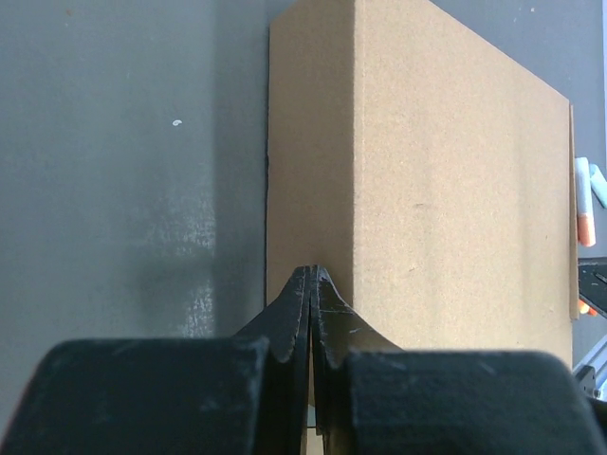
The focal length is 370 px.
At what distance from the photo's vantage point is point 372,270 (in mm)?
148

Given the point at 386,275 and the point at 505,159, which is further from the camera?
the point at 505,159

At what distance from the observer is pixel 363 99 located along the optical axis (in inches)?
5.77

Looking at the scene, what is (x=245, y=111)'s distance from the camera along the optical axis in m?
0.18

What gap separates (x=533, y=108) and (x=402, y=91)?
0.14 m

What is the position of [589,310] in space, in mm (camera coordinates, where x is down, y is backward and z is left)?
(113, -504, -387)

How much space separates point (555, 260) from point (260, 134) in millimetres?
237

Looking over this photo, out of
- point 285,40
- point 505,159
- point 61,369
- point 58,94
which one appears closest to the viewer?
point 61,369

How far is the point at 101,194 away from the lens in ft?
0.46

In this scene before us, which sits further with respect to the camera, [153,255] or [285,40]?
[285,40]

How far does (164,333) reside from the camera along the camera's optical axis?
0.16m

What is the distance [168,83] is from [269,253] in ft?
0.29

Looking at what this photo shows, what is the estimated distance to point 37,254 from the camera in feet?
0.42

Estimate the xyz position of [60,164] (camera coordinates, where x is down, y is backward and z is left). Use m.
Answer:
(-0.023, -0.132, 0.089)

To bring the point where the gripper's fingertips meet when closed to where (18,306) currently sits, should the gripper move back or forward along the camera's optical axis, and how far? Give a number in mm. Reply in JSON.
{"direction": "back", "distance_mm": 25}

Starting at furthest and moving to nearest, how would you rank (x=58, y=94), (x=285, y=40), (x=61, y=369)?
(x=285, y=40)
(x=58, y=94)
(x=61, y=369)

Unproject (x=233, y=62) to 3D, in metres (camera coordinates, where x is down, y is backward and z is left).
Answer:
(-0.079, -0.176, 0.036)

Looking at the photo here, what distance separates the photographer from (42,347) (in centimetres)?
12.9

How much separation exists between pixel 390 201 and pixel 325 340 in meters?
0.09

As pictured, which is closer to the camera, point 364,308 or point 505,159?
point 364,308

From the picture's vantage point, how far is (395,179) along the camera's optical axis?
158 millimetres

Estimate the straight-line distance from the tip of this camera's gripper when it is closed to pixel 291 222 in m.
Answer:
0.03

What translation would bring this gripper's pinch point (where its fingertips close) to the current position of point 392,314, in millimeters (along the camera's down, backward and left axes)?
(17, -7, -34)

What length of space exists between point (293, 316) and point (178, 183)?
3.68 inches

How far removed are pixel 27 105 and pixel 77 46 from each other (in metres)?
0.03

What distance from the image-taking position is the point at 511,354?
33 millimetres

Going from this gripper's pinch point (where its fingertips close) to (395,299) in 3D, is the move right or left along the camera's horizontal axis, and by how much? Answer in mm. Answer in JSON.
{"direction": "right", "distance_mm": 36}
